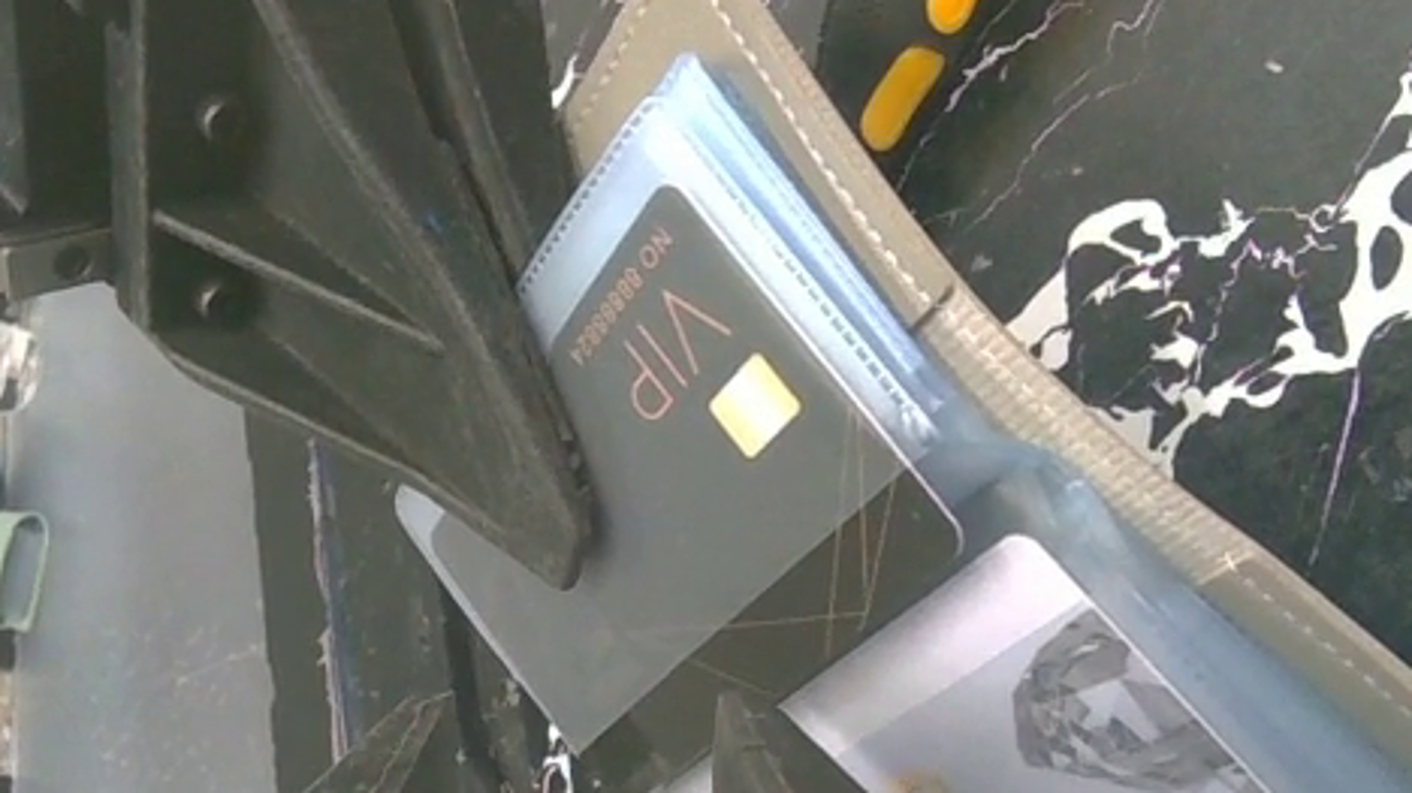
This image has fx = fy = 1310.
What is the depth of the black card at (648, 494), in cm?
17.2
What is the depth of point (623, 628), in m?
0.181
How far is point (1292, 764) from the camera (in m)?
0.135
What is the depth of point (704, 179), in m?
0.149
